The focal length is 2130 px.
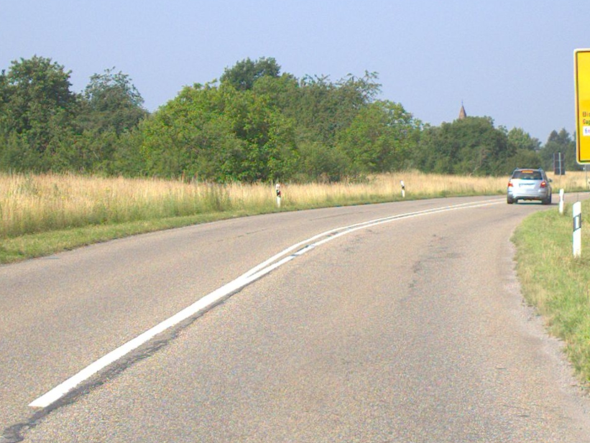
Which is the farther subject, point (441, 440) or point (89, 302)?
point (89, 302)

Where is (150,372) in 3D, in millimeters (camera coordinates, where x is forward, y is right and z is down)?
(16788, -1140, 1181)

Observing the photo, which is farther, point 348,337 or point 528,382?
point 348,337

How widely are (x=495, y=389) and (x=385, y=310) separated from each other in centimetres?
816

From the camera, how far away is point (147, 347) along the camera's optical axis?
18603 mm

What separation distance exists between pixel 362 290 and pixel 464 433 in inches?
575

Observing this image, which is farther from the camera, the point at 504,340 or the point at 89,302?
the point at 89,302

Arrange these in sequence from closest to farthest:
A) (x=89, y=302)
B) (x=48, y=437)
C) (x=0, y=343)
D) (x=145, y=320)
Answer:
(x=48, y=437)
(x=0, y=343)
(x=145, y=320)
(x=89, y=302)

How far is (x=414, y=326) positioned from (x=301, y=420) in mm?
8243

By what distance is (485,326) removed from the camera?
72.4ft

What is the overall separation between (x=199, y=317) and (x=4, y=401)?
27.4 feet

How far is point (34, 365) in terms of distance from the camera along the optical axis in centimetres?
1705

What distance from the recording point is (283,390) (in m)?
15.6

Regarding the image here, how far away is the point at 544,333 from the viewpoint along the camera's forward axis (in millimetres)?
21151

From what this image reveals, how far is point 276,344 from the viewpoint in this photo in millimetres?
19590

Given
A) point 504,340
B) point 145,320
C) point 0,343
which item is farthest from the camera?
point 145,320

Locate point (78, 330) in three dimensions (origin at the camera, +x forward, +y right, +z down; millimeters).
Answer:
(20664, -2099, 1044)

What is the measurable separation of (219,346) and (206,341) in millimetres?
565

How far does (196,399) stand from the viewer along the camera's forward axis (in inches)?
588

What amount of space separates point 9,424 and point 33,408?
774mm

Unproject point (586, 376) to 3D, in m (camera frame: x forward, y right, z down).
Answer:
(16.80, 2.30, 1.21)

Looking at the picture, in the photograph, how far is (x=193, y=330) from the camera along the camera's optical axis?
68.7ft

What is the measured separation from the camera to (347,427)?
13.4m
